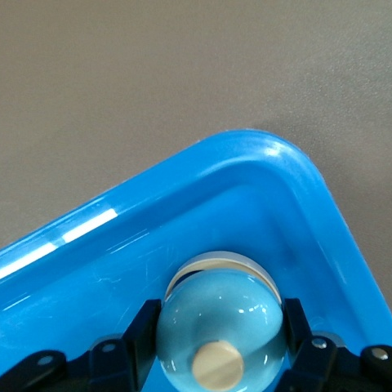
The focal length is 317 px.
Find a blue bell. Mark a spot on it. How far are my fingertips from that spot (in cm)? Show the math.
Where the fingertips would meet: at (221, 312), depth: about 16.4 cm
Blue bell: at (221, 326), depth: about 12.1 cm
Forward = object depth - fingertip depth = 12.1 - 16.4 = -4.3 cm
Right of the fingertips: about 0.3 cm
Down from the fingertips: about -1.0 cm
Straight-line distance = sqrt(forward^2 + right^2 + down^2) = sqrt((-4.3)^2 + 0.3^2 + (-1.0)^2) = 4.4 cm
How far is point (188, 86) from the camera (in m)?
0.163
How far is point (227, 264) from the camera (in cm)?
14.7
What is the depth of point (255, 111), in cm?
16.3
